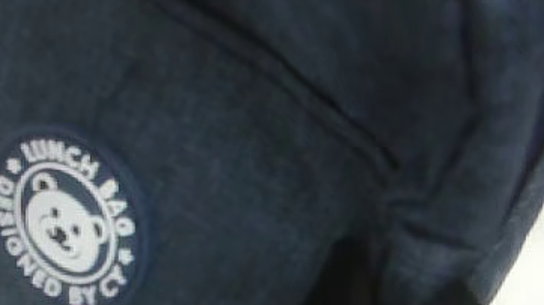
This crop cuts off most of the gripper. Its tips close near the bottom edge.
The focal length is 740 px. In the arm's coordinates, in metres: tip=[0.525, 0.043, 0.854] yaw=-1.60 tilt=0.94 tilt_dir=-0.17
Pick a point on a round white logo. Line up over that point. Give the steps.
Round white logo: at (69, 221)
Where the gripper would land: (389, 293)
Error right in the picture ≈ -0.055 m
Error up in the picture ≈ 0.015 m
Picture right, in the arm's axes = (cos(yaw), sin(yaw)) = (cos(-1.60), sin(-1.60)) = (-0.029, -1.000)
Picture up, in the arm's axes = (-sin(yaw), cos(yaw)) = (1.000, -0.029)
Move = error right × picture right + error up × picture up = -0.055 × (-0.029, -1.000) + 0.015 × (1.000, -0.029) = (0.017, 0.055) m
Target = tip + move = (0.525, 0.043) + (0.017, 0.055) = (0.542, 0.098) m
Distance to move = √(0.017² + 0.055²) = 0.058 m
Lined up to begin with (within 0.02 m)? 0.058 ≥ 0.02, so no
